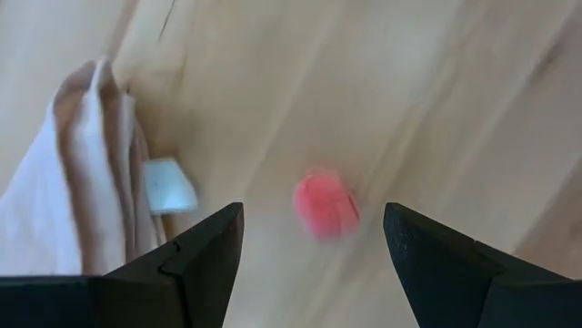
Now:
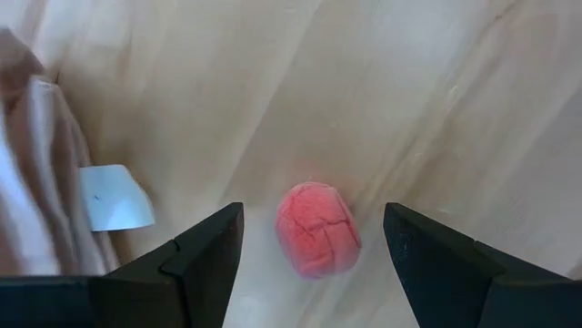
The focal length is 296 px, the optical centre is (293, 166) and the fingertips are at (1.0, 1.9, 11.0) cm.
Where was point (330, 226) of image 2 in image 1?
[336, 204]
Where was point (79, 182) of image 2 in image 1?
[142, 174]
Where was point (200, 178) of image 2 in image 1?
[234, 168]
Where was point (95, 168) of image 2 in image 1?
[154, 160]
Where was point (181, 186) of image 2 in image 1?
[219, 174]
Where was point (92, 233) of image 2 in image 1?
[150, 215]
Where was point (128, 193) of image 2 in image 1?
[177, 181]
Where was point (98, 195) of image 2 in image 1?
[156, 182]
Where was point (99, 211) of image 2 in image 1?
[157, 195]
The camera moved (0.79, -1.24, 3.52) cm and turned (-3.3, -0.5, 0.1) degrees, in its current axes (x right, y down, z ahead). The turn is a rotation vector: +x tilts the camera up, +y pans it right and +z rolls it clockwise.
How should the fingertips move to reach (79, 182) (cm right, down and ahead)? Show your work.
Match in image 1: (142, 174)
Lens distortion: small
Corrected for the turn = (142, 174) rotated by (3.3, 0.5, -0.1) degrees = (145, 157)
Parallax in x = 145 - 79 = 66 px
Pixels from centre = 145 - 293 = -148 px
Depth = (focal length * move right - pixels from centre * move ahead) / parallax = (296 * 0.79 - (-148) * 3.52) / 66 = (233.84 - (-520.96)) / 66 = 754.8 / 66 = 11.4 cm
Right of the camera ≈ -8.4 cm
Down from the camera ≈ 0.6 cm
From the fingertips = (right, down, depth) - fingertips = (-8.4, 0.6, 11.4) - (1.0, 1.9, 11.0) = (-9.4, -1.3, 0.4) cm
Between the fingers? no
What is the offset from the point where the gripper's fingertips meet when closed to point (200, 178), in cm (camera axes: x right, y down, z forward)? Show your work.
Match in image 1: (234, 168)
Lens distortion: small
Corrected for the turn = (234, 168) rotated by (3.3, 0.5, -0.1) degrees = (237, 151)
Parallax in x = 237 - 200 = 37 px
Pixels from centre = 237 - 293 = -56 px
Depth = (focal length * move right - pixels from centre * move ahead) / parallax = (296 * 0.79 - (-56) * 3.52) / 37 = (233.84 - (-197.12)) / 37 = 430.96 / 37 = 11.6 cm
Right of the camera = (x - centre x) * depth / focal length = (200 - 293) * 11.6 / 296 = -3.6 cm
Down from the camera = (y - centre y) * depth / focal length = (178 - 166) * 11.6 / 296 = 0.5 cm
From the fingertips = (right, down, depth) - fingertips = (-3.6, 0.5, 11.6) - (1.0, 1.9, 11.0) = (-4.6, -1.4, 0.6) cm
Between the fingers? maybe
